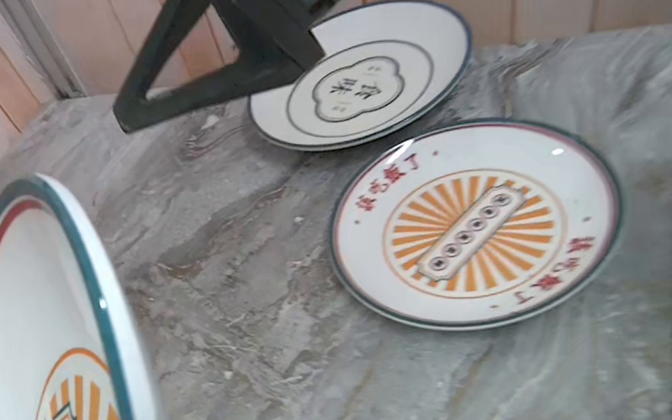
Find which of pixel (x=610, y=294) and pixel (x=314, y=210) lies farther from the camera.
pixel (x=314, y=210)
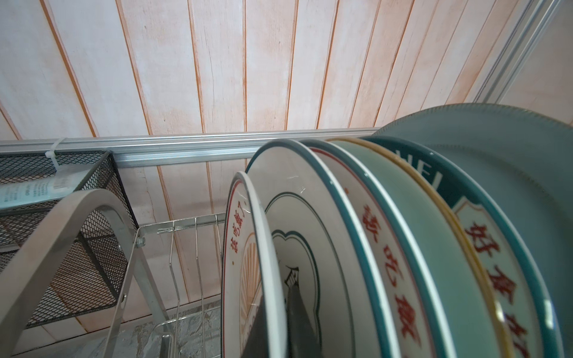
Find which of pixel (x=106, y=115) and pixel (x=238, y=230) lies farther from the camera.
pixel (x=106, y=115)
